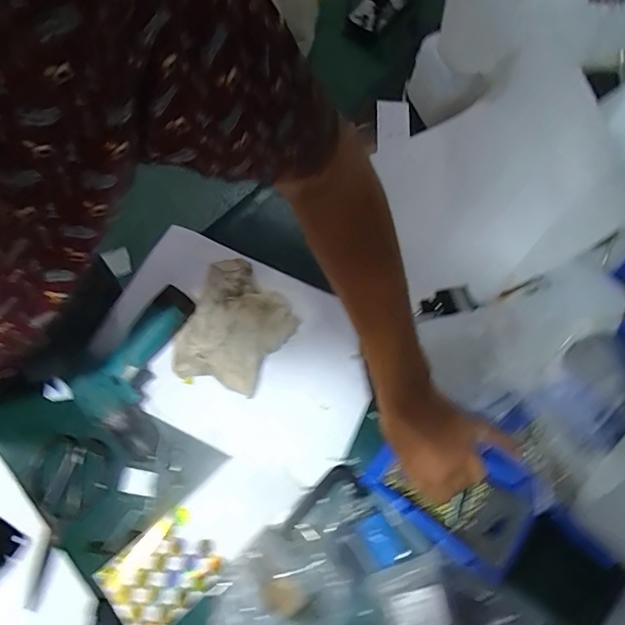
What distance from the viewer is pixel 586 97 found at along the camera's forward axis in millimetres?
513

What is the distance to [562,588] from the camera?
539mm

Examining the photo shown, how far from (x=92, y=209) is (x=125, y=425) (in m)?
0.392

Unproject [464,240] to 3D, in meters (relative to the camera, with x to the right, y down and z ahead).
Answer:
(0.232, -0.110, 0.706)

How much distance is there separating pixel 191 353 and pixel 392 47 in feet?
5.117

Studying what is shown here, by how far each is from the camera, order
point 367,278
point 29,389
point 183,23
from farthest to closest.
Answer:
point 29,389 → point 367,278 → point 183,23

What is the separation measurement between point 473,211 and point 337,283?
0.347 meters

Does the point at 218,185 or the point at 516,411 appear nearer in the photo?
the point at 516,411

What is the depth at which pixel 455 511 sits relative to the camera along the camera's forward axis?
1.928ft

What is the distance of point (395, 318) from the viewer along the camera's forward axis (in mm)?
445

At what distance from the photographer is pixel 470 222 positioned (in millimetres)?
701

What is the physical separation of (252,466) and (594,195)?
0.543m

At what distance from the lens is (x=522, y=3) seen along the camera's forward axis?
0.550 meters

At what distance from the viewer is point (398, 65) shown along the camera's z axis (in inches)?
67.53

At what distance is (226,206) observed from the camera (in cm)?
154.5

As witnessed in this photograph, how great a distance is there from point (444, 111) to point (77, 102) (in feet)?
2.194

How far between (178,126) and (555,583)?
62.3cm

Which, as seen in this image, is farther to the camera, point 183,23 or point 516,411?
point 516,411

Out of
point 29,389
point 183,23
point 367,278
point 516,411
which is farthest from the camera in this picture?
point 29,389

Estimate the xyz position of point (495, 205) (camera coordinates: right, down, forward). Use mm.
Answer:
(265, -156, 670)

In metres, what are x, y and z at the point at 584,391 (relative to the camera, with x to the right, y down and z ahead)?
(0.326, 0.095, 0.554)

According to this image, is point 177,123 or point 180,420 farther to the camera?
point 180,420

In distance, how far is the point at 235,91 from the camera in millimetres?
265
